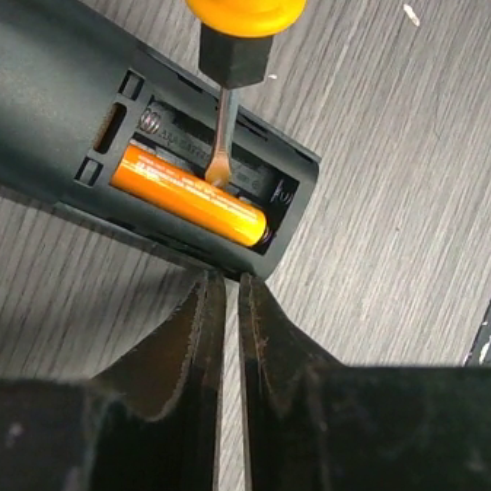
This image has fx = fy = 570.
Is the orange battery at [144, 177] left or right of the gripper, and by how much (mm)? Roughly 17 millimeters to the left.
